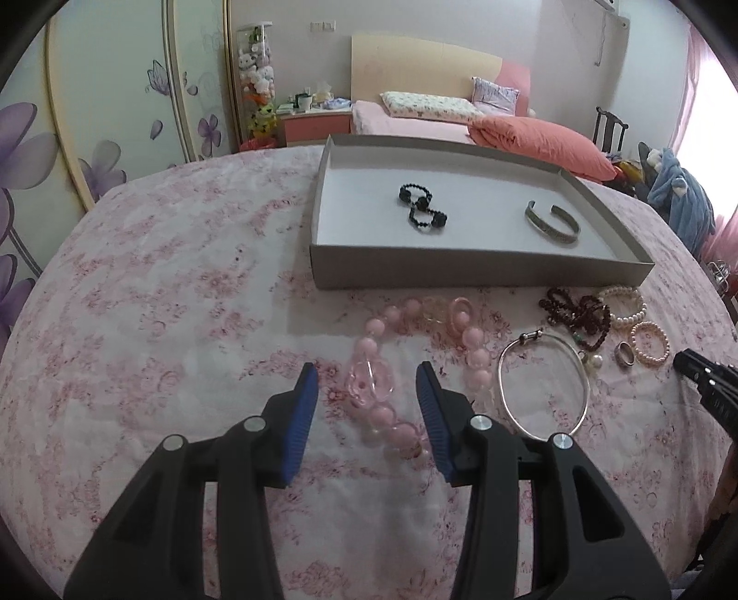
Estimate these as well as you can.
> What's the straight distance from the point at 231,105 over to the point at 270,175? Answer in centimeters. Roughly is fine.
approx. 201 cm
> If you measured straight from the point at 345,118 to the point at 241,440 with a ruler, what would you get? Answer in centimeters. Roughly is fine.
approx. 195 cm
> Which would the camera see as farther away: the point at 231,105 or the point at 363,372?
the point at 231,105
> How far is the point at 363,372 to the point at 429,155? Answer in centimeters. Roughly is fine.
approx. 27 cm
> Say the depth of the point at 323,391. Answer in centimeters. Roughly is fine.
approx. 13 cm
> By how much does the camera's distance to the point at 345,118 exceed its distance to the point at 429,155? Answer in centimeters. Roughly is fine.
approx. 128 cm
